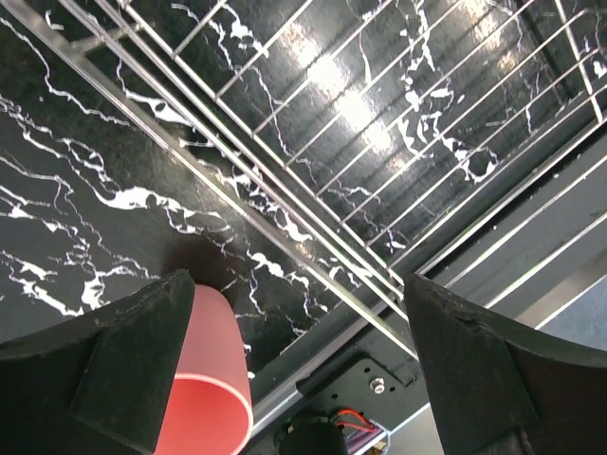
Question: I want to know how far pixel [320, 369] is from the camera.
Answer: about 0.341m

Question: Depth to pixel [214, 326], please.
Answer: about 0.227m

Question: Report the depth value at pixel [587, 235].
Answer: about 0.320m

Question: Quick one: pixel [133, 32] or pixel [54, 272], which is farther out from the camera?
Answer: pixel [54, 272]

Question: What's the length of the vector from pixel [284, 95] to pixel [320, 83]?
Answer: about 0.024m

